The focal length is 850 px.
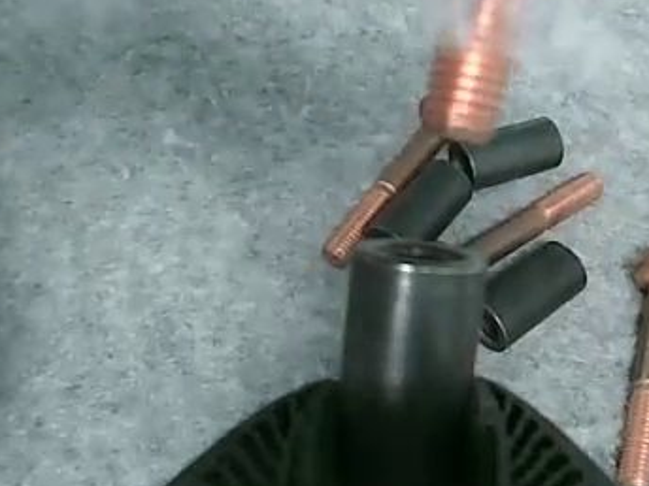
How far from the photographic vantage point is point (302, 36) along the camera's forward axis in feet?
1.05

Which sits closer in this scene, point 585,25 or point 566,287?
point 566,287

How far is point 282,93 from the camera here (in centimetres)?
30.0

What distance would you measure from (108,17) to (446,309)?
254 mm

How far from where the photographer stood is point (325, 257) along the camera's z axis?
258 mm

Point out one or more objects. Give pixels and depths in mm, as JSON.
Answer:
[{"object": "short black cylindrical sleeve", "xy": [414, 307], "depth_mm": 106}]

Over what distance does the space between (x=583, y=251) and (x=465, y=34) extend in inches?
6.74

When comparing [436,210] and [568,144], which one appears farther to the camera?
[568,144]

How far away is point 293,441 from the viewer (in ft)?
0.35

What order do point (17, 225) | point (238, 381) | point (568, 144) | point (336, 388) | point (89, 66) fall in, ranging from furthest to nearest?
1. point (89, 66)
2. point (568, 144)
3. point (17, 225)
4. point (238, 381)
5. point (336, 388)

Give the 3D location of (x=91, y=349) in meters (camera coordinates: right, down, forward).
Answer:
(-0.062, 0.029, 0.240)

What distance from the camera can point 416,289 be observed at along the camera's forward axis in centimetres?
10.5

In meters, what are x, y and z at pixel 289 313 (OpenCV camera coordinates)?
(-0.010, 0.020, 0.246)

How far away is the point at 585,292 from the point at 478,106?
0.16 metres

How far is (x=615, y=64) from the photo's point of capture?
0.31 m

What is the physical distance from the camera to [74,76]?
1.003 feet

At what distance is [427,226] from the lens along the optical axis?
0.25 m

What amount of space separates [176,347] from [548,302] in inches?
4.07
